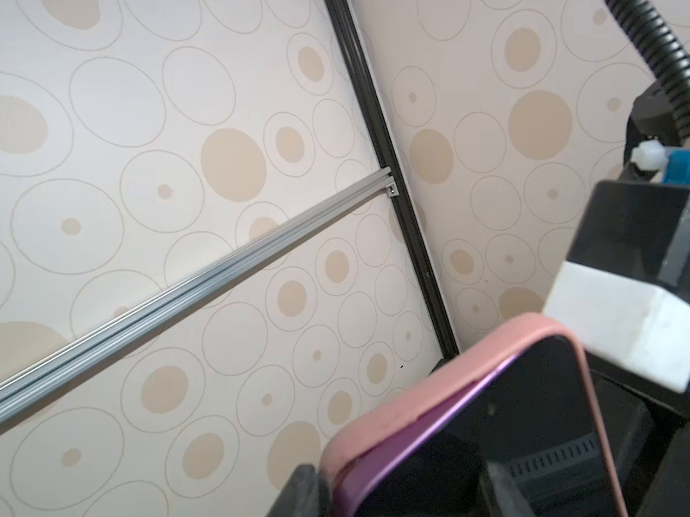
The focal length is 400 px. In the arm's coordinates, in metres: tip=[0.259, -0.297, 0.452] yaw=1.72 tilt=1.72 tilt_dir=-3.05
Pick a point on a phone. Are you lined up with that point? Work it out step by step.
Phone: at (507, 407)
Where the gripper would land if lowered straight down: (394, 488)
Gap right in the picture ≈ 0.031 m
Gap up in the picture ≈ 0.005 m
Picture right, in the arm's axes = (cos(yaw), sin(yaw)) = (cos(1.72), sin(1.72)) = (-0.149, 0.989)
Picture up, in the arm's axes = (-sin(yaw), cos(yaw)) = (-0.989, -0.149)
Move = gap right × picture right + gap up × picture up = 0.031 × (-0.149, 0.989) + 0.005 × (-0.989, -0.149) = (-0.010, 0.030) m
Goal = tip + move = (0.259, -0.297) + (-0.010, 0.030) = (0.249, -0.267) m
Distance to move = √((-0.010)² + 0.030²) = 0.032 m
Lined up (within 0.02 m)? 0.032 ≥ 0.02, so no
